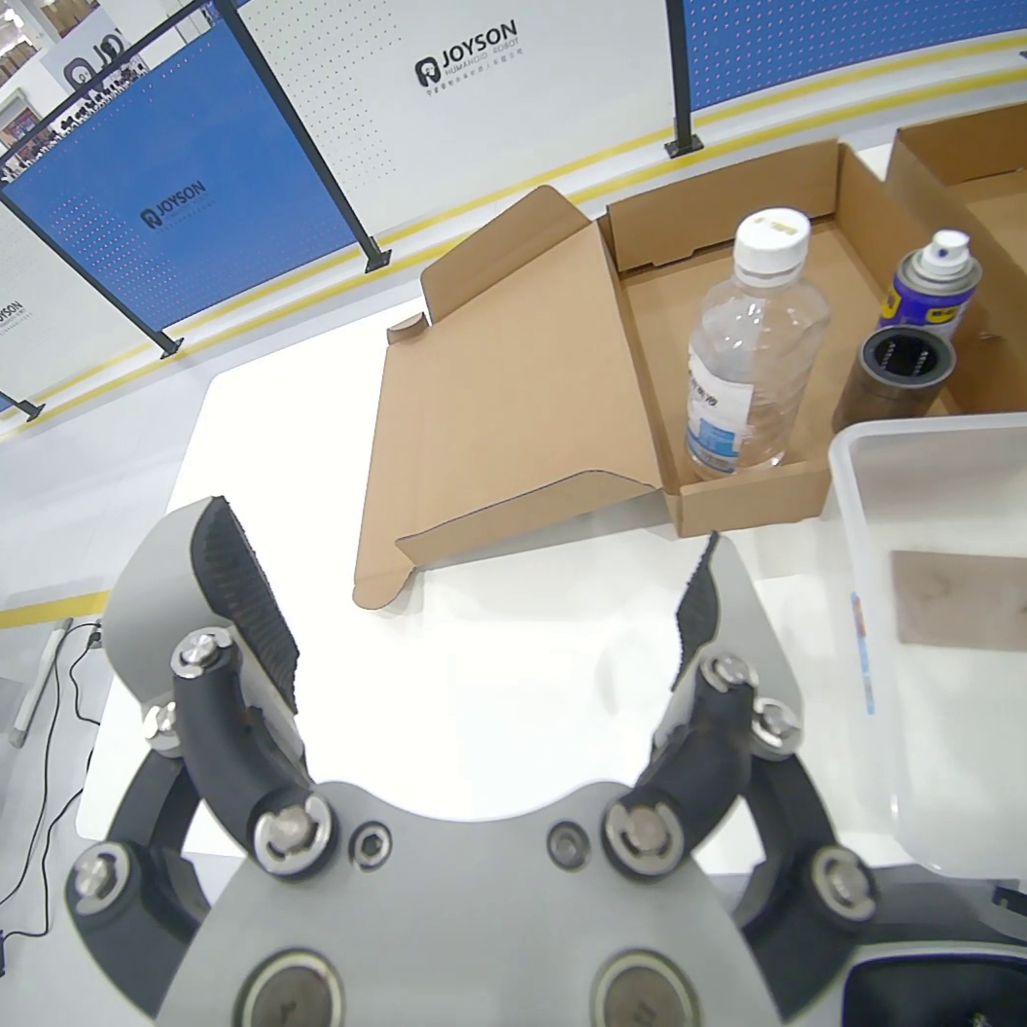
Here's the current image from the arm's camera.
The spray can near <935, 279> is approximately 43 mm in width.
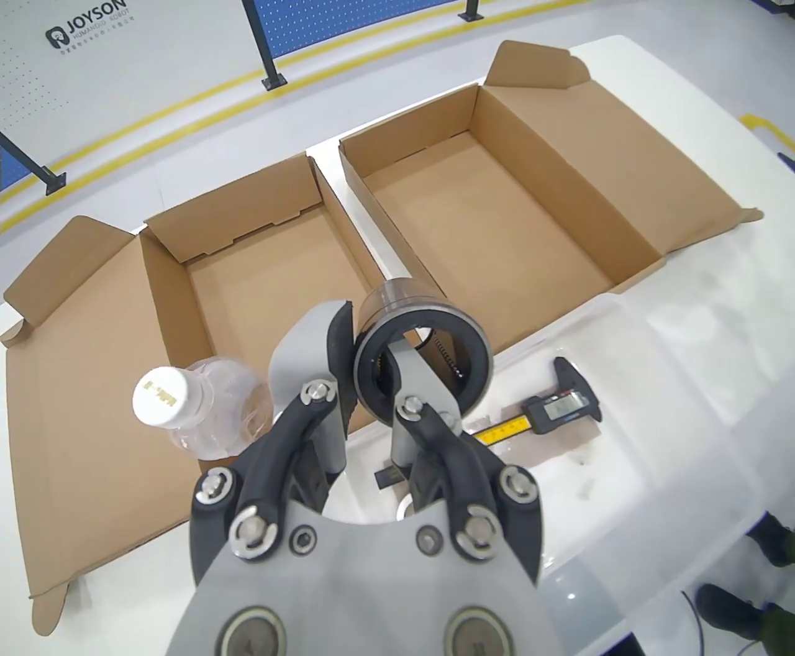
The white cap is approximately 33 mm in width.
